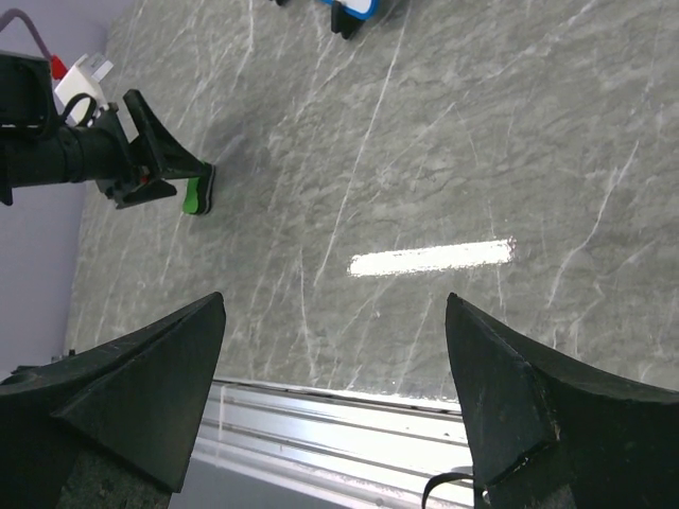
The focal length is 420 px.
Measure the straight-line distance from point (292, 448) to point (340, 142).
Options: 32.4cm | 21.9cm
32.4cm
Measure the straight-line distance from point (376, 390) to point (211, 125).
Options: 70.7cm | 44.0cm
44.0cm
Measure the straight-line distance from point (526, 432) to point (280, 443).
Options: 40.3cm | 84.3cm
40.3cm
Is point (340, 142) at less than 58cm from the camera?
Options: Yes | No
Yes
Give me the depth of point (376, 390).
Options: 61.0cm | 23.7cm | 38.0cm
38.0cm
